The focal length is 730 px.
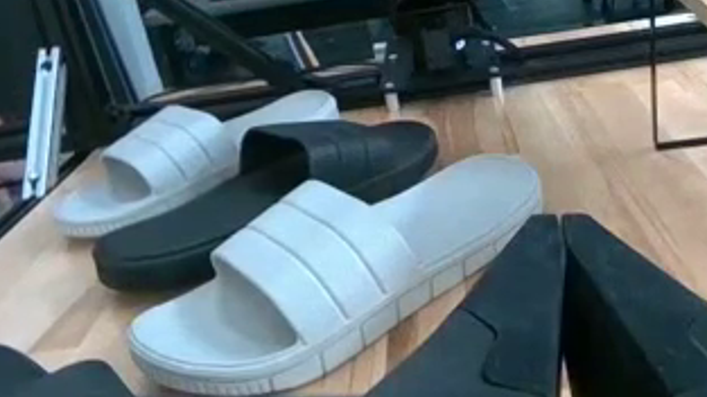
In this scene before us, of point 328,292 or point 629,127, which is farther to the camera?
point 629,127

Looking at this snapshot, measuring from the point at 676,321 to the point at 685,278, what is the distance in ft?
1.17

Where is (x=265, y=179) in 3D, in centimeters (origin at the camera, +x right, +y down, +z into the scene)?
(-6.0, -1.5, 55.1)

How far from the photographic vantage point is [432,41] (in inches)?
28.97

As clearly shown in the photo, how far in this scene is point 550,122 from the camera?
2.052ft

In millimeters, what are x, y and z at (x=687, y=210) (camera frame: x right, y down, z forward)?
(217, 10, 450)

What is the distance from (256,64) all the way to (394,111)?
152 millimetres

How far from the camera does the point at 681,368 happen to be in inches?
2.35

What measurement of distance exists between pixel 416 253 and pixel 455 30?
1.297 ft

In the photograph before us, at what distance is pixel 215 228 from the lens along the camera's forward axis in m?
0.50

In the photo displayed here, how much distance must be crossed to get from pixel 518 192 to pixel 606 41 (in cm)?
37.8

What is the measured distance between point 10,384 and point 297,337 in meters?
0.14

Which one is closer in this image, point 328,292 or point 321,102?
point 328,292

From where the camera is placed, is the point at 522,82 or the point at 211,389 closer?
the point at 211,389

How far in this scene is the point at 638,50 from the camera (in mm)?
726

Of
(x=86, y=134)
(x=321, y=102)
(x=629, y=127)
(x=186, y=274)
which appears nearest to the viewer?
(x=186, y=274)

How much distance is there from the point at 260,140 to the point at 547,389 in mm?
507

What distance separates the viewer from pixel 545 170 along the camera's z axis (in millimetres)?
546

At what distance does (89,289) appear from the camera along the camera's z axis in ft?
1.74

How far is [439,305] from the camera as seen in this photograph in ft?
1.38

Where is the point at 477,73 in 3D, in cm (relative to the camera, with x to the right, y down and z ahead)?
(12.6, -12.7, 72.8)

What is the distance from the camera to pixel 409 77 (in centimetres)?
75.3

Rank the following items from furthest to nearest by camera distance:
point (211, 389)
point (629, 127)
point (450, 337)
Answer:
point (629, 127) > point (211, 389) > point (450, 337)
